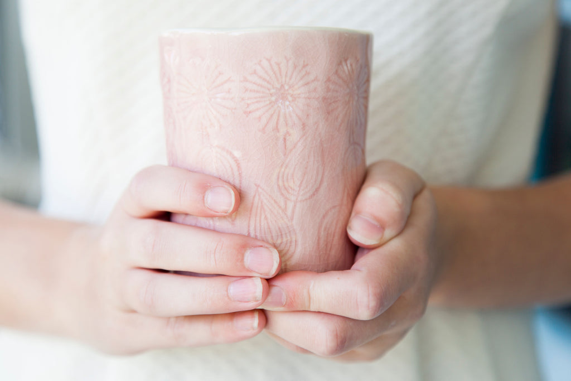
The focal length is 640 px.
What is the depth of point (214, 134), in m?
0.236
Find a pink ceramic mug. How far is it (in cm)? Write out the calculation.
Pixel: (272, 130)
Edges: (223, 30), (341, 267)
Apparent span = sqrt((341 - 223)**2 + (267 - 30)**2) = 265 px
Real span ~ 9.8 cm
Depth = focal length * real span / apparent span = 640 * 9.8 / 265 = 23.7 cm
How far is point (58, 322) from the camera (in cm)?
33.2
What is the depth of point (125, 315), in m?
0.282
